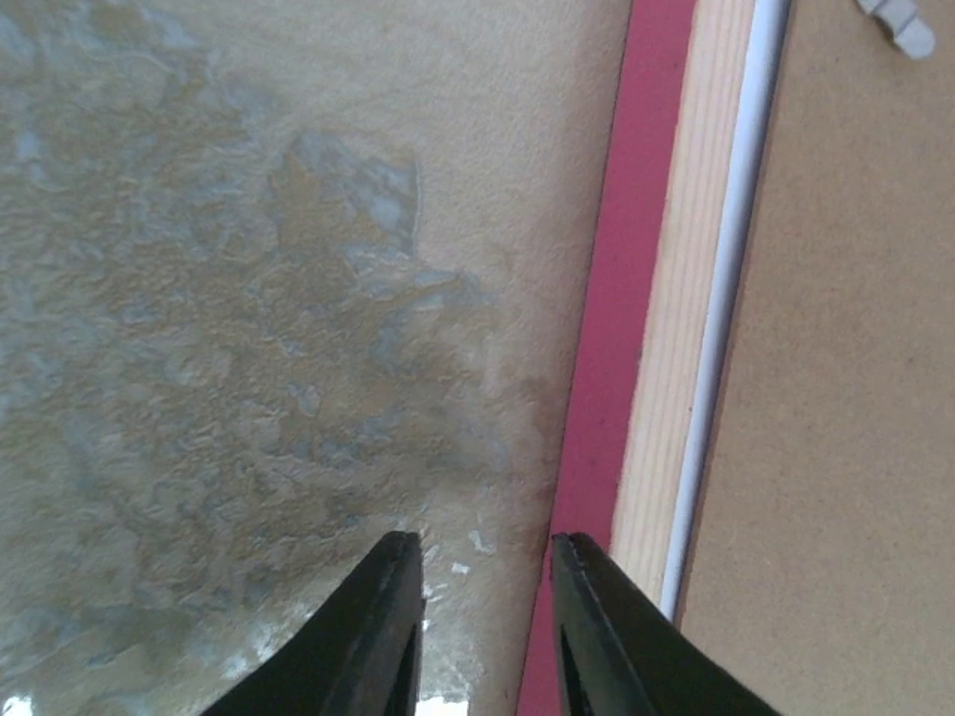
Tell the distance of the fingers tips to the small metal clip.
My estimate: 18.1 centimetres.
